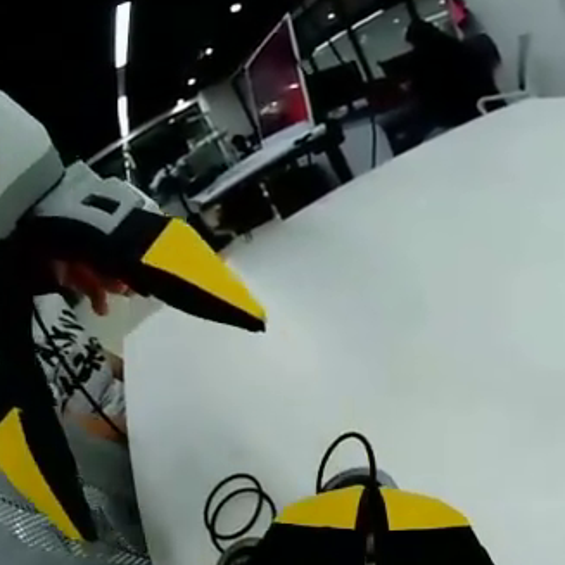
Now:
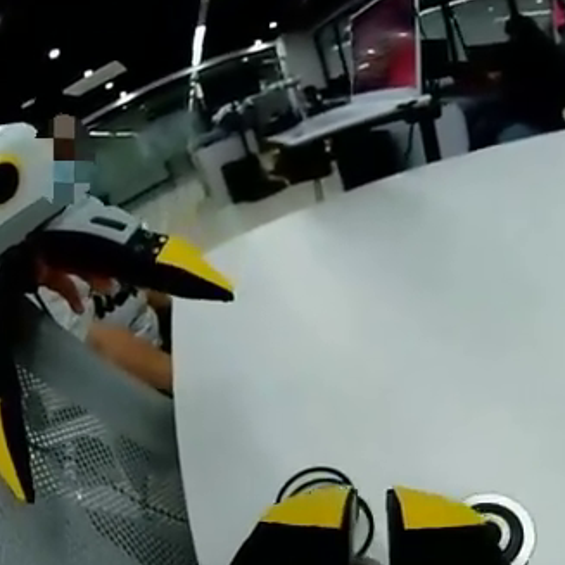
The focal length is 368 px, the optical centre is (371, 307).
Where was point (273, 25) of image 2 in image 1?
[192, 81]
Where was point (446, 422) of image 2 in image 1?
[340, 418]
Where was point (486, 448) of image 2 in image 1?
[375, 434]
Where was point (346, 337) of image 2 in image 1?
[259, 364]
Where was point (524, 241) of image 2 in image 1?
[416, 238]
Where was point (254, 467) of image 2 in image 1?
[192, 488]
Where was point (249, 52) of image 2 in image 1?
[174, 113]
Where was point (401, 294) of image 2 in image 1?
[304, 315]
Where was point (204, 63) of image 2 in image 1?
[133, 132]
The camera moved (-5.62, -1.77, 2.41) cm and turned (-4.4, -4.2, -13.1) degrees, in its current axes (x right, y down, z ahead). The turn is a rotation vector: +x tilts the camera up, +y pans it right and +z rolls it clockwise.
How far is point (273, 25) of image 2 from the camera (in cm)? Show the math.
Match in image 1: (192, 81)
Lens distortion: too large to triangulate
Estimated depth ≈ 323.9 cm
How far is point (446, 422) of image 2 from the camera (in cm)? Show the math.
Match in image 1: (340, 418)
Lens distortion: too large to triangulate
Estimated depth ≈ 19.0 cm
